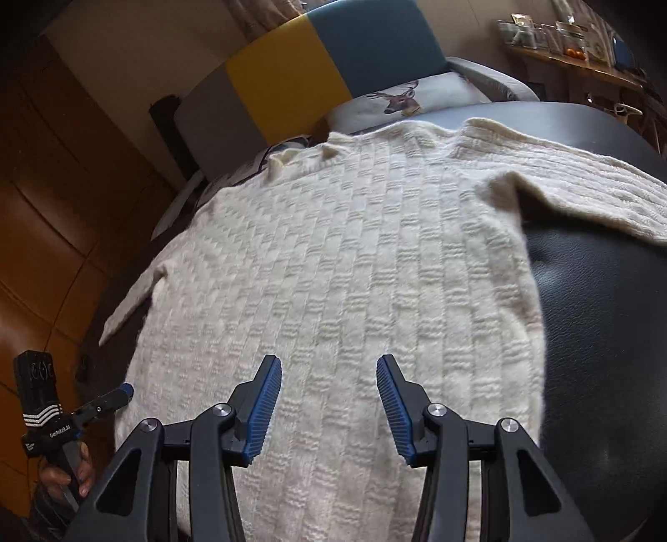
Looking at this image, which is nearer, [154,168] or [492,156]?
[492,156]

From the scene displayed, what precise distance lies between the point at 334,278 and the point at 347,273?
0.010 metres

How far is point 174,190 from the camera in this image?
4.622 ft

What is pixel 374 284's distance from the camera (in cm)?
17.2

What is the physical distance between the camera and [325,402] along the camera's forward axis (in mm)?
139

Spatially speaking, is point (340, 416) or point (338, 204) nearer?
point (340, 416)

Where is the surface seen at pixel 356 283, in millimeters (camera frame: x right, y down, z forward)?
(20, -6, 179)

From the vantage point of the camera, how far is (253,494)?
118mm

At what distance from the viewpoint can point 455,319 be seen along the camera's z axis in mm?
130

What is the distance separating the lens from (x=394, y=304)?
15.6 centimetres

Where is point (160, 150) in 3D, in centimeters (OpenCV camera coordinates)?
(-101.6, -86.2, 114.7)

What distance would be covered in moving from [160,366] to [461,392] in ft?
0.923

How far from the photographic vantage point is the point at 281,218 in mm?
283

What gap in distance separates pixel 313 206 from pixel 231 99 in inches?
35.62

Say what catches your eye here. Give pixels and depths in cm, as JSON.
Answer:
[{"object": "sweater", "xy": [354, 271], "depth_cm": 18.6}, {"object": "deer-print cushion", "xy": [400, 100], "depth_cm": 55.2}]

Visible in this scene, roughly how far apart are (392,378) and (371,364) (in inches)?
1.66

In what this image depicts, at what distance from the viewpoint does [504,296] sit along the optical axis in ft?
0.393

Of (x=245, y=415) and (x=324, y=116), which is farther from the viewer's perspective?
(x=324, y=116)
